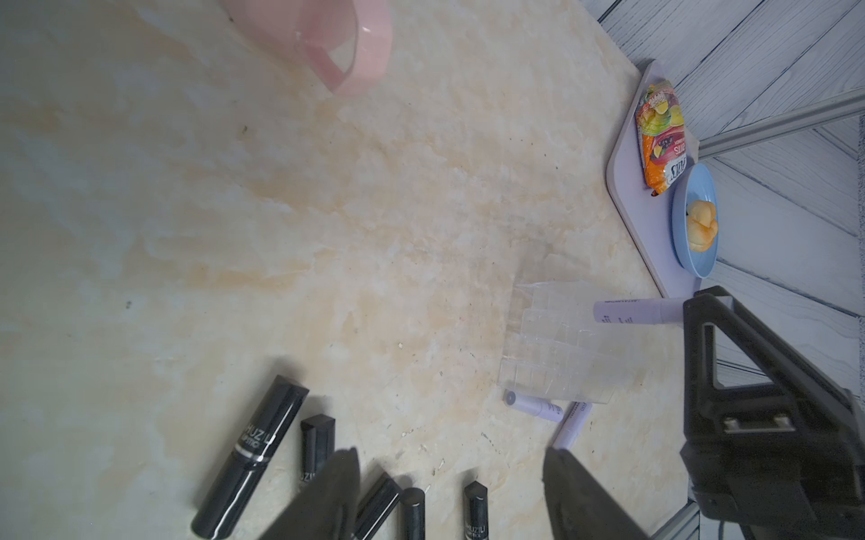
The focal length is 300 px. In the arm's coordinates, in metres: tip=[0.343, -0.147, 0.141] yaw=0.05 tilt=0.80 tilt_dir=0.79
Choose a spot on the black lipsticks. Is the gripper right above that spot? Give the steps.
Black lipsticks: at (250, 449)
Where the gripper would land: (325, 376)
Offset right in the image ~ -0.041 m
Offset up in the image ~ -0.027 m
Image right, in the arm's axes = (cos(yaw), sin(yaw)) = (cos(0.05), sin(0.05)) = (0.999, 0.050)
Image up, in the arm's axes = (-sin(yaw), cos(yaw)) = (-0.050, 0.999)
Move = offset right * image right + offset up * image up = -0.041 * (0.999, 0.050) + (-0.027) * (-0.050, 0.999) = (-0.040, -0.029) m
Goal = tip + move = (0.343, -0.147) + (-0.040, -0.029) = (0.303, -0.176) m
Distance to move = sqrt((-0.040)**2 + (-0.029)**2) = 0.049 m
Lined up (within 0.02 m)? 0.049 >= 0.02, so no
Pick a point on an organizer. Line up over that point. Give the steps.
Organizer: at (557, 356)
Where the gripper would land: (325, 376)
Offset right in the image ~ 0.249 m
Offset up in the image ~ -0.013 m, after correcting for the viewing angle (in raw pixels, the point is above the landing spot)
Image right, in the arm's axes = (cos(yaw), sin(yaw)) = (cos(0.05), sin(0.05)) = (0.999, 0.050)
Image up, in the arm's axes = (-sin(yaw), cos(yaw)) = (-0.050, 0.999)
Move = offset right * image right + offset up * image up = 0.249 * (0.999, 0.050) + (-0.013) * (-0.050, 0.999) = (0.249, -0.001) m
Goal = tip + move = (0.343, -0.147) + (0.249, -0.001) = (0.592, -0.148) m
Distance to move = sqrt(0.249**2 + (-0.001)**2) = 0.249 m
Lined up already (within 0.02 m)? 0.249 >= 0.02, so no
